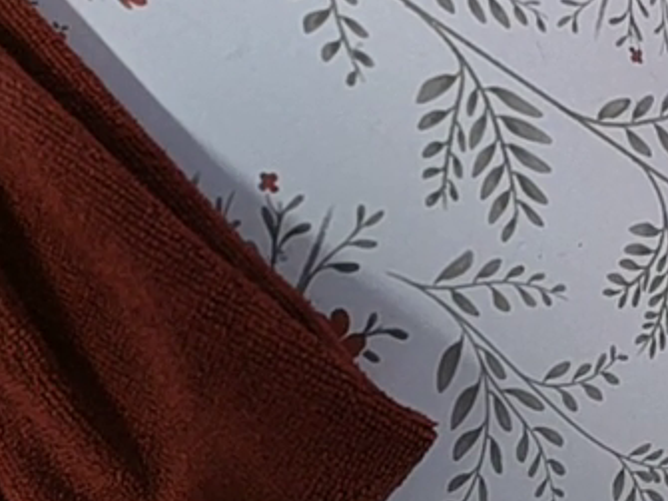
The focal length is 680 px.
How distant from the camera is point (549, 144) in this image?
5.57 inches

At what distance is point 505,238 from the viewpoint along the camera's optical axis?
139mm

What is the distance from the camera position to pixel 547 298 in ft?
0.461

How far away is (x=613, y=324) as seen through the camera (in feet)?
0.471

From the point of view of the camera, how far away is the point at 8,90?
0.106 m

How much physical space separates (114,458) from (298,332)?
0.129 ft

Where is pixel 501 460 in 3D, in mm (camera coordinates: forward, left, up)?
(138, -35, -45)

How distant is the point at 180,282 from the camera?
10.9 cm

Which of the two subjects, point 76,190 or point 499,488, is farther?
point 499,488

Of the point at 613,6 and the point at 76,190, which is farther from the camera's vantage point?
the point at 613,6

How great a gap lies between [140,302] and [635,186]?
110mm

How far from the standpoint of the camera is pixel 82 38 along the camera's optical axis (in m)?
0.124

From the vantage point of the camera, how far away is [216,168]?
5.07 inches

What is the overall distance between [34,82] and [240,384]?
63mm

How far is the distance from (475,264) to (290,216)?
39 millimetres

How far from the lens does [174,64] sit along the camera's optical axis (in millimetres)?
128

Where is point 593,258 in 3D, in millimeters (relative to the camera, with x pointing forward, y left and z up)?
(143, -57, -2)

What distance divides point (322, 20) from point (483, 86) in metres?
0.037

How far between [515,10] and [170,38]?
7.5 cm

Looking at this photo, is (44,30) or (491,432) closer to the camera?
(44,30)

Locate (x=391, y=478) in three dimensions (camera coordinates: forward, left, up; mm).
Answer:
(111, -10, -39)
